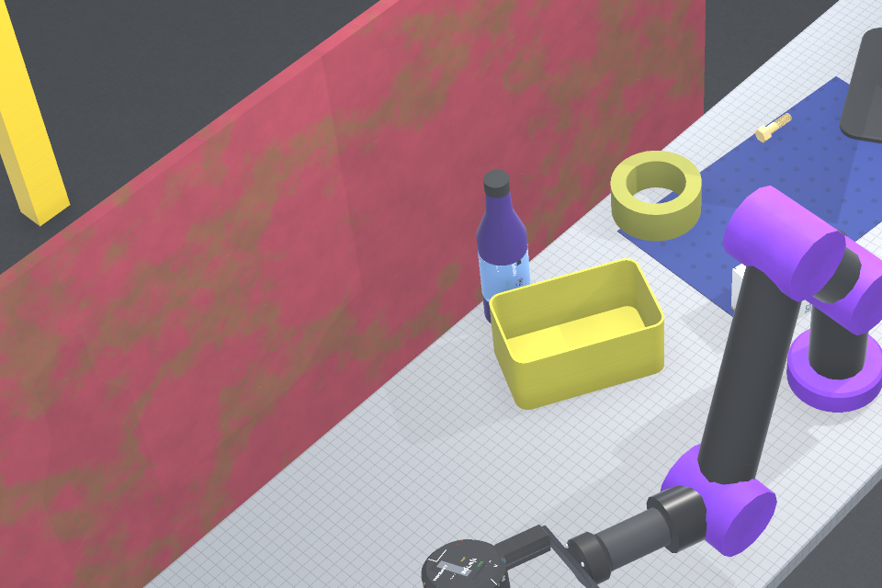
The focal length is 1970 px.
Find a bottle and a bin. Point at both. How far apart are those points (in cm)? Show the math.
Bottle: at (501, 242), depth ~ 230.6 cm
Bin: at (577, 333), depth ~ 239.6 cm
Difference in the image plane ~ 14.5 cm
Depth difference = 239.6 - 230.6 = 9.0 cm
Total distance = sqrt(difference in the image plane**2 + depth difference**2) = sqrt(14.5**2 + 9.0**2) = 17.1 cm
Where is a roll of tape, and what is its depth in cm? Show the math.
Position in the image: (660, 214)
Edges: (611, 196), (700, 196)
Span in pixels = 700 - 611 = 89 px
True span ~ 11.2 cm
Depth = focal length * true span / span in pixels = 1970 * 11.2 / 89 = 247.9 cm
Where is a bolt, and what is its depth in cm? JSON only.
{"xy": [772, 128], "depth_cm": 258.8}
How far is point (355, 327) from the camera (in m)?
2.906
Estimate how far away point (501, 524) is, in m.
2.223
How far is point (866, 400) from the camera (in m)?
2.278
